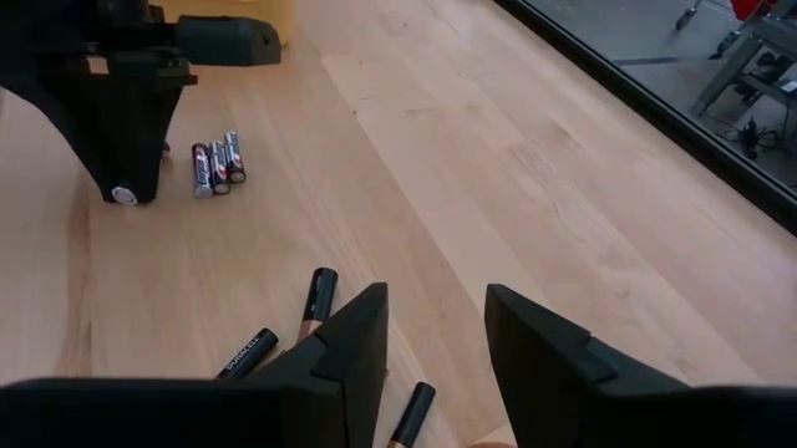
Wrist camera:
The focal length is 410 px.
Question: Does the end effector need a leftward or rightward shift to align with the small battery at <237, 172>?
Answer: Left

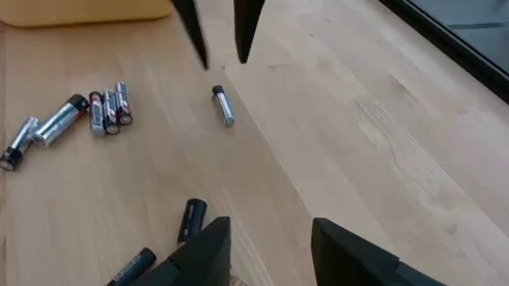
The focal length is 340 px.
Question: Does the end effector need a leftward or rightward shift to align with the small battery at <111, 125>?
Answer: Left

